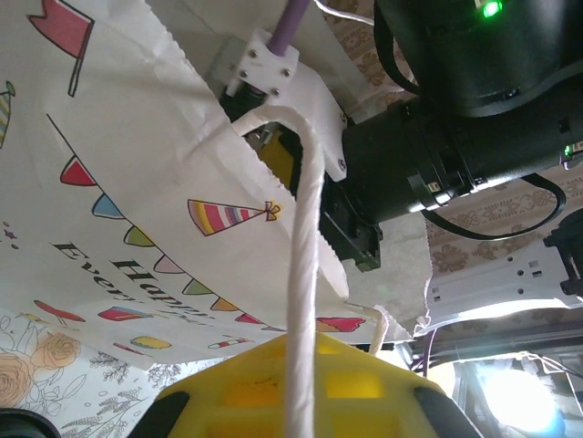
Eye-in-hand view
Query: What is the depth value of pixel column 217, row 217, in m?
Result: 0.105 metres
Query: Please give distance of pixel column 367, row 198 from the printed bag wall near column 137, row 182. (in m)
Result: 0.119 metres
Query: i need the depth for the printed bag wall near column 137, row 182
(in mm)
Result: 100 millimetres
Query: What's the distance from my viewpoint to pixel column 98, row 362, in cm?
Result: 29.6 centimetres
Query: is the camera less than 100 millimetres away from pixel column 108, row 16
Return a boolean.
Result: true
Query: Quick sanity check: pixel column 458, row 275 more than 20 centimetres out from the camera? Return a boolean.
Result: true
